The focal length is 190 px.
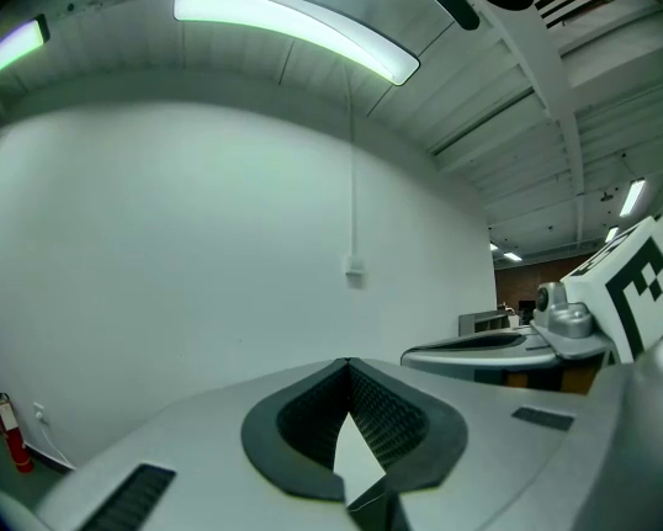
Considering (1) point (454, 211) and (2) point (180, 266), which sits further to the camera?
(1) point (454, 211)

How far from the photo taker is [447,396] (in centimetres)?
5.7

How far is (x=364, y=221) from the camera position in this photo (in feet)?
3.457

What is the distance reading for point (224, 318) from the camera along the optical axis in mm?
696

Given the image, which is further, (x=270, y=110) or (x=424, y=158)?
(x=424, y=158)

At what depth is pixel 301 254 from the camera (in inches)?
34.31

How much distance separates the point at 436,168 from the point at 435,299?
50.74 inches

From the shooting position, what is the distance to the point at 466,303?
135.7 centimetres

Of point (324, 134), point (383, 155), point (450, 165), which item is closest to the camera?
point (324, 134)

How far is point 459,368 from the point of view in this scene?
87 mm

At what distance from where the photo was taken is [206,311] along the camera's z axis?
0.671 m

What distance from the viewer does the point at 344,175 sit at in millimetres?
1056

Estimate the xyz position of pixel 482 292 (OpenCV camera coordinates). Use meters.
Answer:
(1.503, 0.268, 1.516)

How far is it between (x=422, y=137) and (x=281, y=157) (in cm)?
132.4

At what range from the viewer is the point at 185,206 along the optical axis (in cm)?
69.6

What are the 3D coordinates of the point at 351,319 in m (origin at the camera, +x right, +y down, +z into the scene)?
(0.102, 0.277, 0.916)

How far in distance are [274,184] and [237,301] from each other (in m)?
0.584

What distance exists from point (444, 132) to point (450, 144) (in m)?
0.171

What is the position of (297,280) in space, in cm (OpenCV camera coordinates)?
(-15.6, 6.8, 84.5)

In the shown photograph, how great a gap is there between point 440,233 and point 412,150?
0.788 metres

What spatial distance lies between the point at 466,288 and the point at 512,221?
2.476 metres

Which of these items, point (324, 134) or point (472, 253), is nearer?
point (324, 134)

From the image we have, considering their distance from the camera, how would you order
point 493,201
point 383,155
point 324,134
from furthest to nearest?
1. point 493,201
2. point 383,155
3. point 324,134
